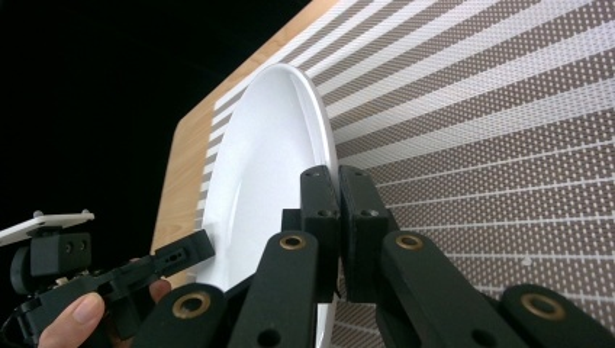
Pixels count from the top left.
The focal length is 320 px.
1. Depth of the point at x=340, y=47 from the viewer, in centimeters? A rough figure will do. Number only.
24
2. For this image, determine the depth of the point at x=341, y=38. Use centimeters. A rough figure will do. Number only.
24
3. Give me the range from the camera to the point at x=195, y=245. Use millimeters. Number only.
248
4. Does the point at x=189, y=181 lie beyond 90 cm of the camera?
No.
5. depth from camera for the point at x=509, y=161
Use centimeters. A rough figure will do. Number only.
13
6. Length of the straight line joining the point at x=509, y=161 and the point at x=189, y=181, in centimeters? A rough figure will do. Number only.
40
